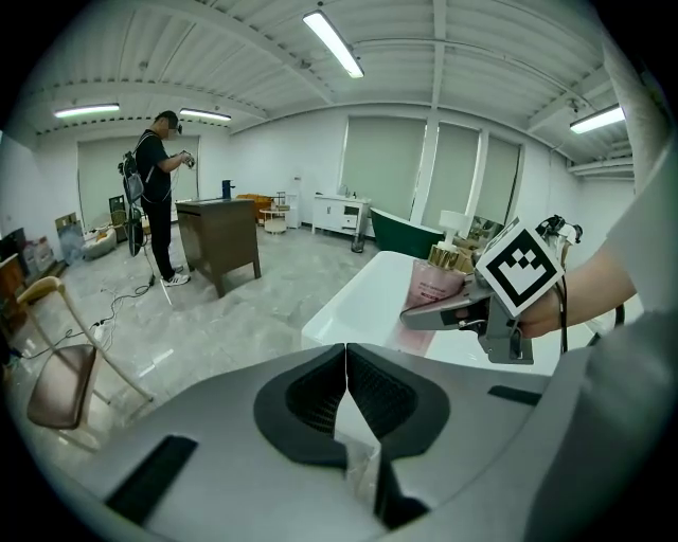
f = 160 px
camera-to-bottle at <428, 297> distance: 0.17 m.
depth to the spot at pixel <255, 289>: 1.34 m.
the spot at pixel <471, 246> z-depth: 1.91 m.
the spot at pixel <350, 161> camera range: 2.86 m.
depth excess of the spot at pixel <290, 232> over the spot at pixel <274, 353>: 2.25 m.
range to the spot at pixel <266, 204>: 3.34 m.
